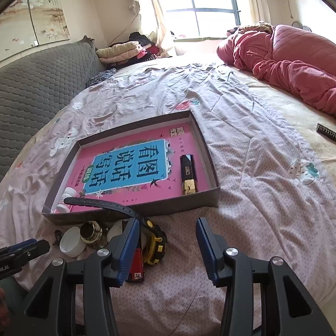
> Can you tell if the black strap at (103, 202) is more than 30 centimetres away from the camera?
No
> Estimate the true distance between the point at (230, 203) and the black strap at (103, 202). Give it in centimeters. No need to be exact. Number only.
16
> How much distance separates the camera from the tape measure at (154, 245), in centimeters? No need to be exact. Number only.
16
